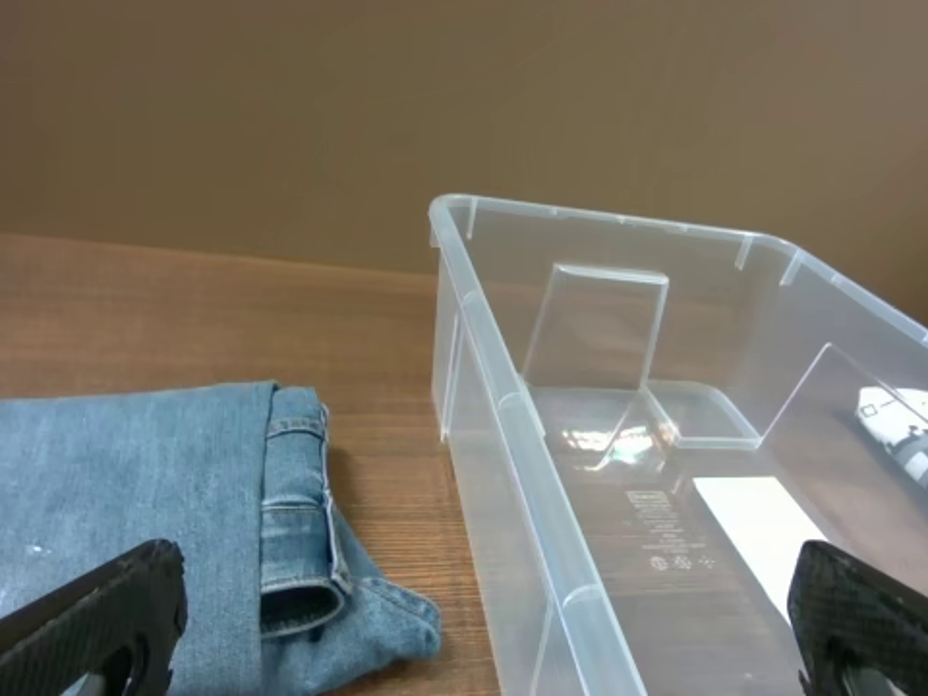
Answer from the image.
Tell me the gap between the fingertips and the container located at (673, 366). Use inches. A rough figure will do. around 17 in
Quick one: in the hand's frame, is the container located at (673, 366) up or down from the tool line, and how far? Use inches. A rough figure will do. down: 6 in
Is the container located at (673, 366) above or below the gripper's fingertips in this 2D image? above
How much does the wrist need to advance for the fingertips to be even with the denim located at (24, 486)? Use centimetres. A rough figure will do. around 14 cm
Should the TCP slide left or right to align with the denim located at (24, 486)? left
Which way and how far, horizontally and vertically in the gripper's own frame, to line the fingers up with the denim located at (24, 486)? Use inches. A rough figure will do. left: 8 in, then down: 4 in
